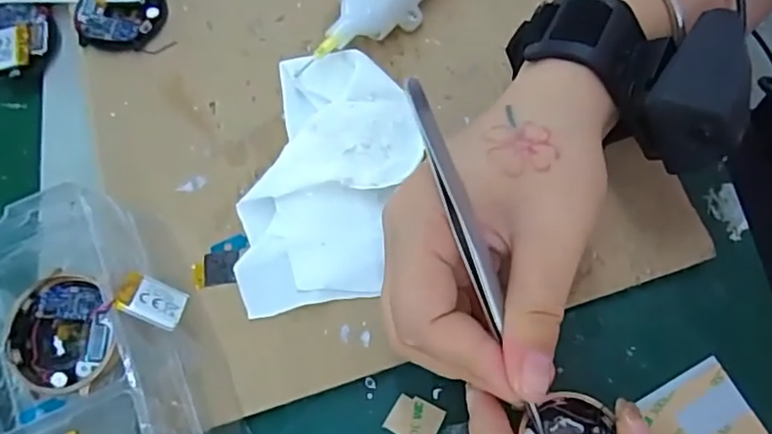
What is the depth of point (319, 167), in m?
0.262
